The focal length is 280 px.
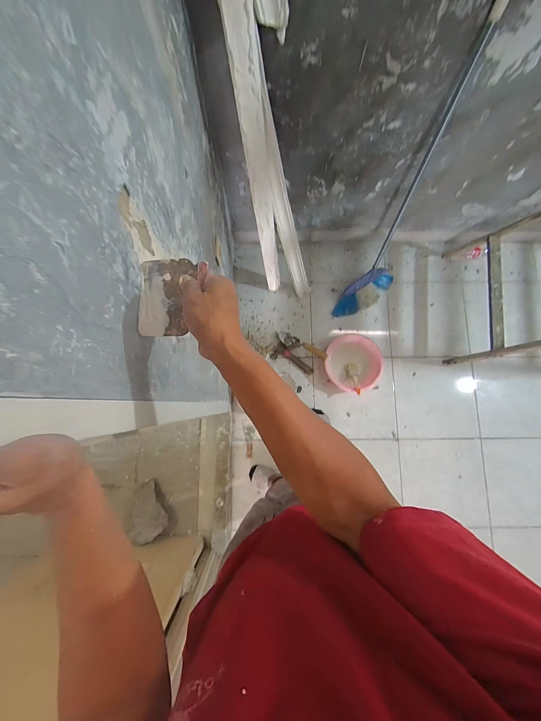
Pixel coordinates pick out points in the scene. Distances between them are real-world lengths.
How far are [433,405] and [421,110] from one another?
3.814 ft

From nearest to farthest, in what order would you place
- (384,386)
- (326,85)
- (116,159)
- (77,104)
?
(77,104), (116,159), (326,85), (384,386)

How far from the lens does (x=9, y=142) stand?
187mm

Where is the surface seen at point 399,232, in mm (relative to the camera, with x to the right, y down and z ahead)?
(655, -647, 1415)

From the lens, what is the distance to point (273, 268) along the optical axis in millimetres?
1290

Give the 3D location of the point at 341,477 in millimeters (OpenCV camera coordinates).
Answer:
(76, 124, 296)

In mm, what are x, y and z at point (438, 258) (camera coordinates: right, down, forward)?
(887, -539, 1469)

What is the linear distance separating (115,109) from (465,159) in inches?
45.67

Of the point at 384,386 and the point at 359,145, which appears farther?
the point at 384,386

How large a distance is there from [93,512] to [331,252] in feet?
5.044

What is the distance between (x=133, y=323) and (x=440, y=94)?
101.9 centimetres

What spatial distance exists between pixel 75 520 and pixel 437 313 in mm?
1637

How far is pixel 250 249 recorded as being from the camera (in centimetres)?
149.0

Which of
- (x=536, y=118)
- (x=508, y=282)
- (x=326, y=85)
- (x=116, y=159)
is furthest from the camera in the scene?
(x=508, y=282)

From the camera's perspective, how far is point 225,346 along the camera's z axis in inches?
11.81

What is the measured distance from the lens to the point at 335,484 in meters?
0.300

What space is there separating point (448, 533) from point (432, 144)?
1021mm

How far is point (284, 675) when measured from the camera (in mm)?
204

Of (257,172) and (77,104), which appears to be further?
(257,172)

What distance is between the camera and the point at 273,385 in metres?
0.308

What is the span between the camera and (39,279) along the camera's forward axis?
215 mm

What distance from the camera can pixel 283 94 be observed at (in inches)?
30.13

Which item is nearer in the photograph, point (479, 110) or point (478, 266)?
point (479, 110)
